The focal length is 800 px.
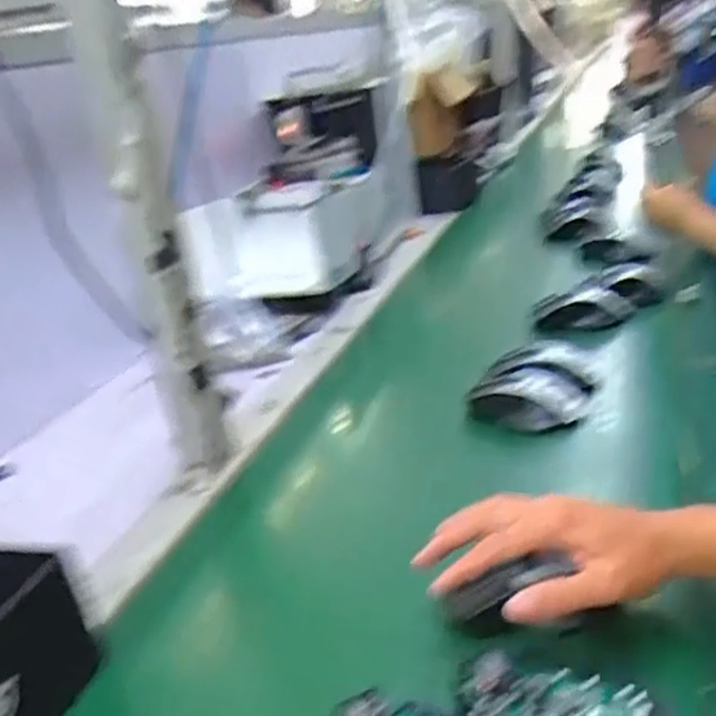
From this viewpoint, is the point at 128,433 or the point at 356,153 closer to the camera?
the point at 128,433

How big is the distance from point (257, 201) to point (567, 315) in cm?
55.1

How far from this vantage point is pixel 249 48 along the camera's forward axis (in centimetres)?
156.9

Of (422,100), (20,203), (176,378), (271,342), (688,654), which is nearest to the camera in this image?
(688,654)

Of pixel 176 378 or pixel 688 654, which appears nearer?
pixel 688 654

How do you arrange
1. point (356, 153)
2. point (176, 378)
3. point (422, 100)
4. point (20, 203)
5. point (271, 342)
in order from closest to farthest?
point (176, 378), point (20, 203), point (271, 342), point (356, 153), point (422, 100)

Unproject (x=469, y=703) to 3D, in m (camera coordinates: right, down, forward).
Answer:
(0.063, 0.196, 0.437)

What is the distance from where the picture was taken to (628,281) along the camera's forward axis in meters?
1.048

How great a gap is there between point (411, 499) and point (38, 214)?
53.5 centimetres

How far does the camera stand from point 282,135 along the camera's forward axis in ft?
4.880

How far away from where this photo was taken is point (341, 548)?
0.870 m

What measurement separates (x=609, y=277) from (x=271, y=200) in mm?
539

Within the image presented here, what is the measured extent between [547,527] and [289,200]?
927mm

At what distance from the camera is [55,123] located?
2.713ft

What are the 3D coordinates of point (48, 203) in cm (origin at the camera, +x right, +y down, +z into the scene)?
(-32.0, -15.7, 86.2)

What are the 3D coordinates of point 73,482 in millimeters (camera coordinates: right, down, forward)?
(-294, 130, 829)

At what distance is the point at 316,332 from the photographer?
1073 millimetres

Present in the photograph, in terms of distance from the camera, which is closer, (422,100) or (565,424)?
(565,424)

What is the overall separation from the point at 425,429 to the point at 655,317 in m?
0.328

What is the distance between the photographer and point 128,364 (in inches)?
36.98

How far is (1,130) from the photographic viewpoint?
0.816m

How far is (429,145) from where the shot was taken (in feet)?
7.285

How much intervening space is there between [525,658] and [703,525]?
5.18 inches
